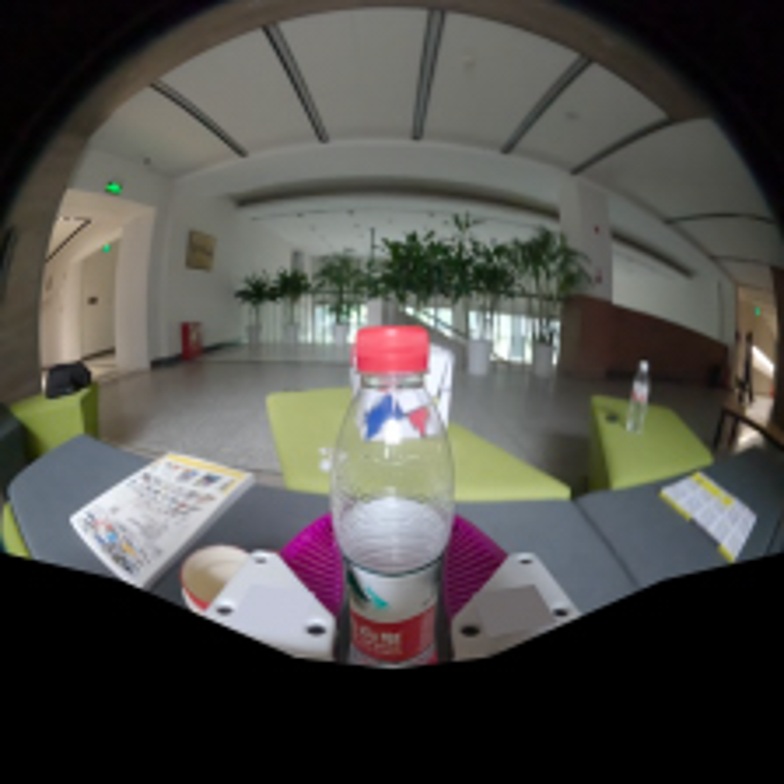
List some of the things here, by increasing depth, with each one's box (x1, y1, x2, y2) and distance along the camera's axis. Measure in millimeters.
1. clear water bottle: [626, 360, 651, 434]; 736 mm
2. green ottoman: [266, 388, 570, 504]; 824 mm
3. green potted plant: [382, 231, 444, 315]; 3340 mm
4. green potted plant: [511, 228, 592, 378]; 3380 mm
5. green potted plant: [469, 242, 514, 374]; 3381 mm
6. red fire extinguisher box: [182, 322, 203, 360]; 4081 mm
7. framed picture: [186, 231, 217, 270]; 4170 mm
8. green potted plant: [273, 270, 312, 343]; 5470 mm
9. green potted plant: [234, 270, 276, 346]; 5470 mm
10. green potted plant: [312, 256, 368, 343]; 5506 mm

